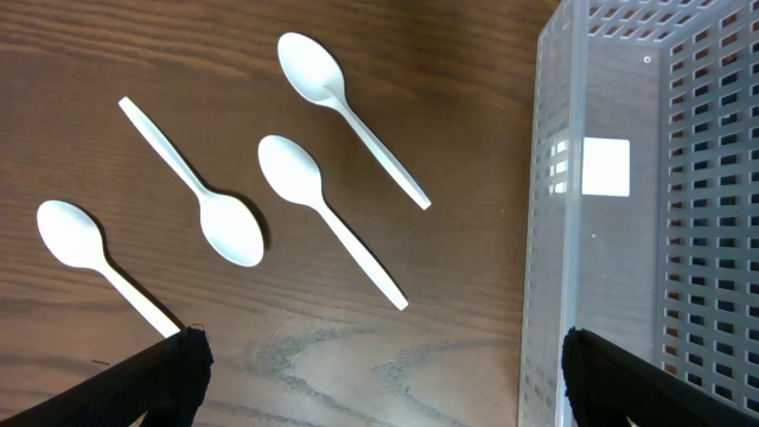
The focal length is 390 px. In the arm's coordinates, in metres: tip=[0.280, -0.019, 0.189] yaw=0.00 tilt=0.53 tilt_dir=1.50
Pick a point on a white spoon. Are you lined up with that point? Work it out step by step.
White spoon: pixel (69, 231)
Spot straight below the gripper: (369, 277)
Error right in the picture ≈ -0.228 m
Error up in the picture ≈ 0.031 m
Picture right, in the arm's axes = (cos(yaw), sin(yaw)) = (cos(0.00), sin(0.00)) = (1.000, 0.000)
Picture up, in the arm's axes = (-sin(yaw), cos(yaw)) = (0.000, 1.000)
Move = error right × picture right + error up × picture up = -0.228 × (1.000, 0.000) + 0.031 × (0.000, 1.000) = (-0.228, 0.031) m
Target = tip + move = (0.280, -0.019) + (-0.228, 0.031) = (0.052, 0.012) m
Length of the move = √((-0.228)² + 0.031²) = 0.230 m
Lined up (within 0.02 m)? 0.230 ≥ 0.02, so no
